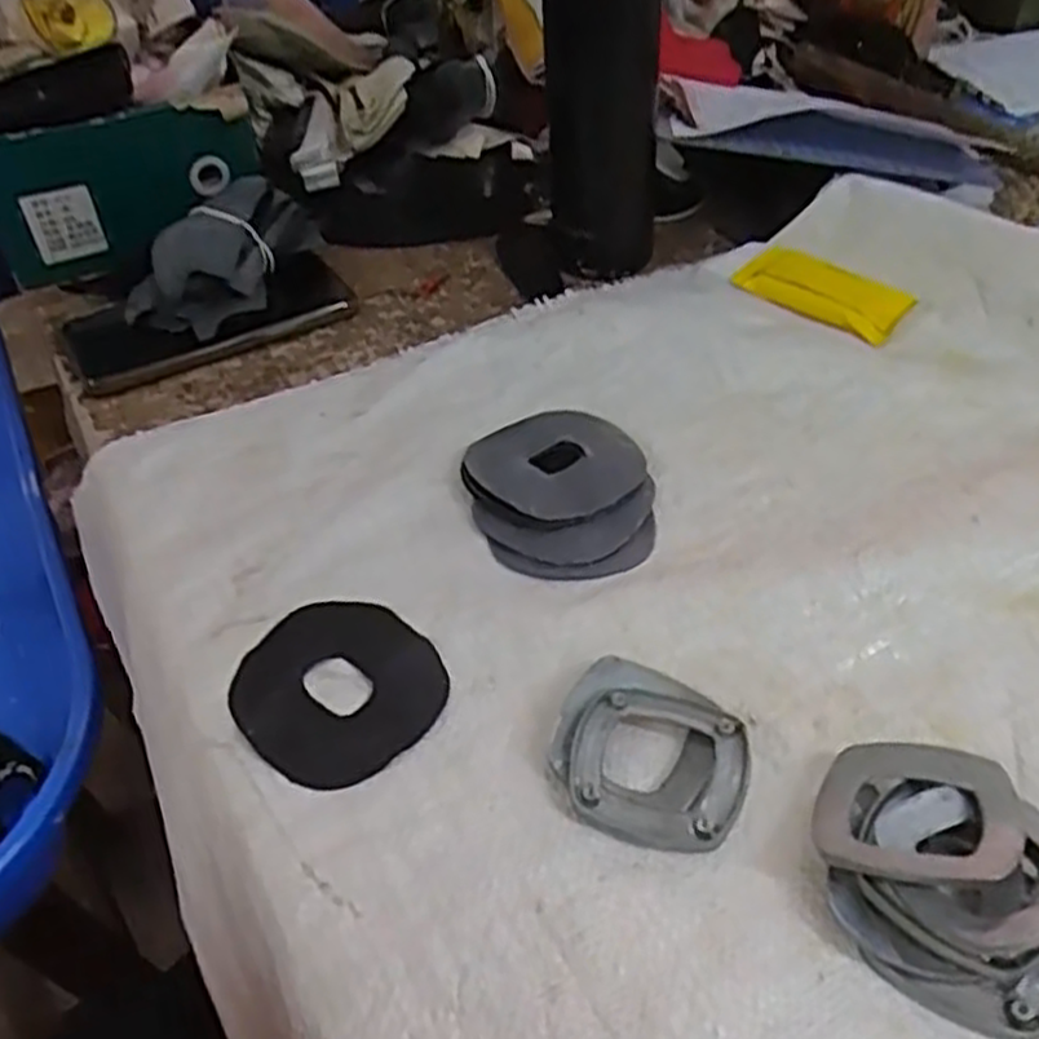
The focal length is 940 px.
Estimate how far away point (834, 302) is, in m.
0.548
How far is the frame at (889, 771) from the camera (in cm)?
30.6
